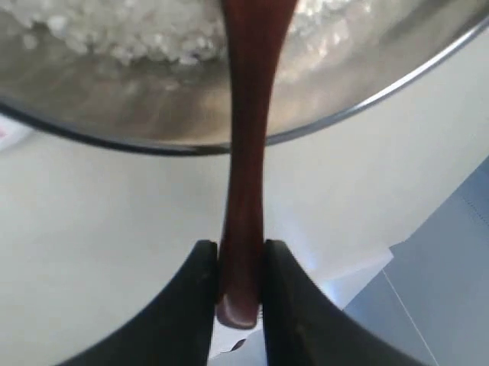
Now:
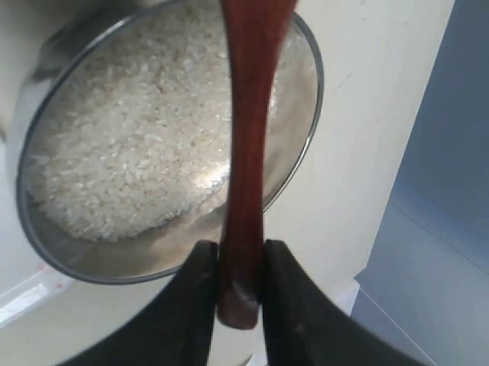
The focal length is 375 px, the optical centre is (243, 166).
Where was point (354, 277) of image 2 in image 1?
[390, 247]
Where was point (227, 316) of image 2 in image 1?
moved
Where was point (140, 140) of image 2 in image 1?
out of view
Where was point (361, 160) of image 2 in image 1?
[486, 100]
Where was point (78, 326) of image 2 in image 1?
[38, 207]
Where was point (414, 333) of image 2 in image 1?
[422, 318]
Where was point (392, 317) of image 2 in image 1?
[403, 295]
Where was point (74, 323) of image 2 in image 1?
[32, 201]
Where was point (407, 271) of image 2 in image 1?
[441, 255]
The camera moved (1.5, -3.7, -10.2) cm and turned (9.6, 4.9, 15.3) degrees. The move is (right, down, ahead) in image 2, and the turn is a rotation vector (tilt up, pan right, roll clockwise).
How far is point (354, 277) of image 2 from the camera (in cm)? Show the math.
In image 1: (390, 247)
Lens distortion: small
Without the rotation = (390, 247) rotated by (-9.6, -4.9, -15.3) degrees = (384, 272)
Shift in x = 384 - 354 = 30 px
Pixels from centre = 384 - 243 = 141 px
Depth = (focal length · move right - pixels from centre · move ahead) / shift = (375 · 1.5 - 141 · (-10.2)) / 30 = (562.5 - (-1438.2)) / 30 = 2000.7 / 30 = 66.7 cm
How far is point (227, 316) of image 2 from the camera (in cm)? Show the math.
In image 1: it moved, so can't triangulate
Estimated depth ≈ 11.0 cm
